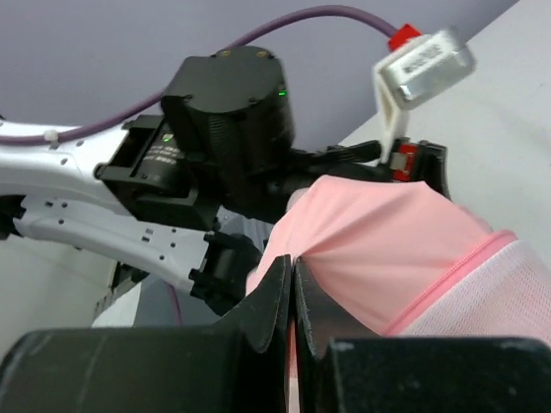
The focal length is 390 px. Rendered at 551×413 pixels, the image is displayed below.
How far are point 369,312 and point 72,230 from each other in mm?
357

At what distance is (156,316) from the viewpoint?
2.258ft

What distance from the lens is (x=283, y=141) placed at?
0.219 meters

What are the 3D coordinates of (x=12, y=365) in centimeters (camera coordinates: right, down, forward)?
(-2.2, 1.3, 3.4)

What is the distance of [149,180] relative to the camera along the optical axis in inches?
10.15

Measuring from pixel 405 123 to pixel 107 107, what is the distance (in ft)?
1.792

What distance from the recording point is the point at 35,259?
1.789 m

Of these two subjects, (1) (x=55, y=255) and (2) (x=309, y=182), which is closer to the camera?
(2) (x=309, y=182)

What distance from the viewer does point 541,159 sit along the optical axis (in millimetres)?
397

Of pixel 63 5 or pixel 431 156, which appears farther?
pixel 63 5

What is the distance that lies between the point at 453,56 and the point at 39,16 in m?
0.565

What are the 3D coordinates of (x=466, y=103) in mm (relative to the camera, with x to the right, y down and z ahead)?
(261, -140, 514)

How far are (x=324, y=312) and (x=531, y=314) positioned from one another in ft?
0.311

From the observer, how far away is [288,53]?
60.8 cm

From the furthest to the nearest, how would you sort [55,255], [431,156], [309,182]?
1. [55,255]
2. [309,182]
3. [431,156]

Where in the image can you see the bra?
[365, 251]

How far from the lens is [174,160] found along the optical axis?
0.265 meters

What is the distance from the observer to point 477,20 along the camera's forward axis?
60.7 centimetres
